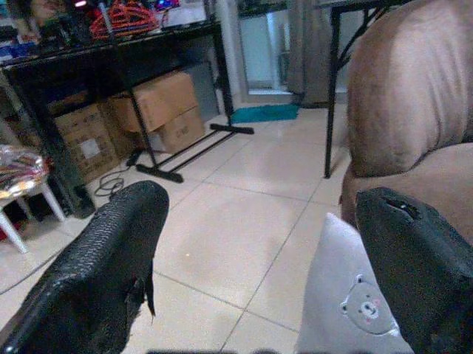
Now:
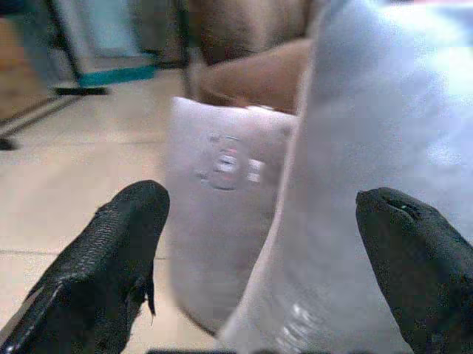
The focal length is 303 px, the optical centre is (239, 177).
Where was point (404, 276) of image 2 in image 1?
on the gripper
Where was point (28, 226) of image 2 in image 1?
[191, 262]
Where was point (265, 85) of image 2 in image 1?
hidden
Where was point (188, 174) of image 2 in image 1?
[332, 300]
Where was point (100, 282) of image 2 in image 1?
on the gripper
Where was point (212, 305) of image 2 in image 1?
out of view
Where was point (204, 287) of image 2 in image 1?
out of view
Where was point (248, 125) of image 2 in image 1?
hidden
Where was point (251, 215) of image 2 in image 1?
out of view
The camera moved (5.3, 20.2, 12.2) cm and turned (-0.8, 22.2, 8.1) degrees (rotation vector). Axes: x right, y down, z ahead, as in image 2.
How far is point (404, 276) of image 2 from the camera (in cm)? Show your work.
Same point in image 1: it moves with the camera, so can't triangulate
Depth by eye ≈ 7.6 cm
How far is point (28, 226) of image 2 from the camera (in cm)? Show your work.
Same point in image 1: (191, 262)
Lens distortion: small
With the camera's turn undone = (191, 262) rotated by (0.8, -22.2, -8.1) degrees = (72, 285)
Parallax in y = 285 - 226 = 59 px
Pixels from centre = 285 - 177 = 108 px
Depth = (focal length * move down - pixels from centre * move ahead) / parallax = (303 * 20.2 - 108 * 12.2) / 59 = (6120.6 - 1317.6) / 59 = 4803 / 59 = 81.4 cm
